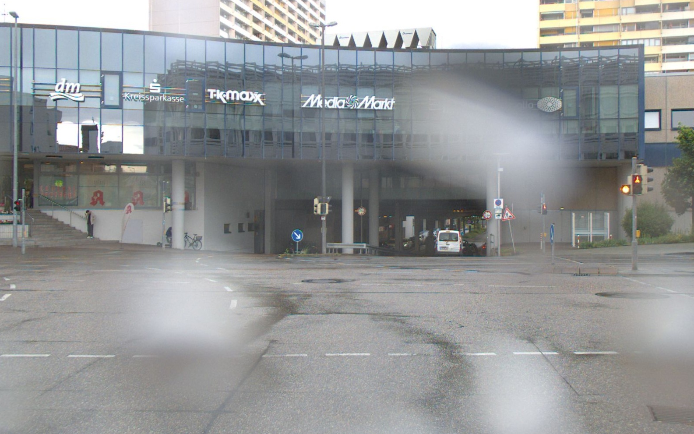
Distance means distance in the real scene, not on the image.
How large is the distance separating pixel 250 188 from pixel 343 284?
39.0 meters

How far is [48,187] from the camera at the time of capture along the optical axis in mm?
45114

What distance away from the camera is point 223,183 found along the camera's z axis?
50742 mm

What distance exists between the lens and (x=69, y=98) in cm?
4009

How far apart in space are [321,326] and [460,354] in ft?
8.68

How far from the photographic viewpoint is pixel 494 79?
4596cm

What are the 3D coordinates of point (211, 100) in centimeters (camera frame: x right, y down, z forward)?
(-825, -678, 4287)

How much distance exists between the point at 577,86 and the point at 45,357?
42.8 metres

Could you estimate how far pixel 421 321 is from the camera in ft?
34.3

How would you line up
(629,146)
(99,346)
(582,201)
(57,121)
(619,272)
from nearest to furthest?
(99,346), (619,272), (57,121), (629,146), (582,201)

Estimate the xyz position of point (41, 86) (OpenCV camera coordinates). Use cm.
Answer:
(-1740, -711, 4016)

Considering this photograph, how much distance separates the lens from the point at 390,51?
150 ft

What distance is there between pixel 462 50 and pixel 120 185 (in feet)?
78.3

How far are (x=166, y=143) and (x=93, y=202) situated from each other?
7622 millimetres

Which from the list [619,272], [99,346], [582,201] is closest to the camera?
[99,346]

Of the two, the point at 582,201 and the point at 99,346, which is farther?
the point at 582,201

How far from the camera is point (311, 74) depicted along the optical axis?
44.7m

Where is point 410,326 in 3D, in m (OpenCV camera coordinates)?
(0.91, 1.48, 10.05)

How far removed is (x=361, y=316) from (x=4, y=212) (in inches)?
1435

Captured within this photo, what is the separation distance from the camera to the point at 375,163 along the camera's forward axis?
183ft

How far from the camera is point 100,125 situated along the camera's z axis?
134 ft

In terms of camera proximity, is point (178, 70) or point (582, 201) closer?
point (178, 70)

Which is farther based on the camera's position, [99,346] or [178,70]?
[178,70]
